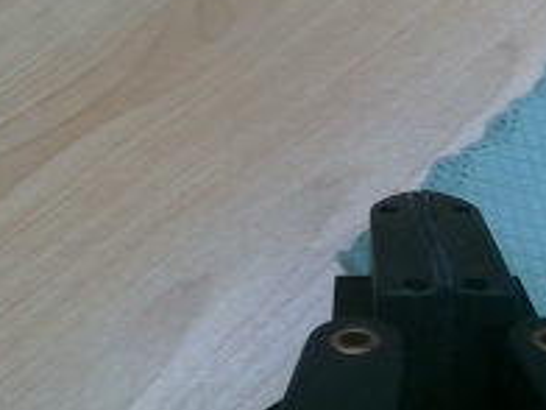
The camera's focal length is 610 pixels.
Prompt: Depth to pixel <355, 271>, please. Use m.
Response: Around 0.110 meters.

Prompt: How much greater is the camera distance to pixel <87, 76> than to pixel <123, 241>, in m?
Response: Something like 0.023 meters.

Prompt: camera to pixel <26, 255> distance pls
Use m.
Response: About 0.145 meters.

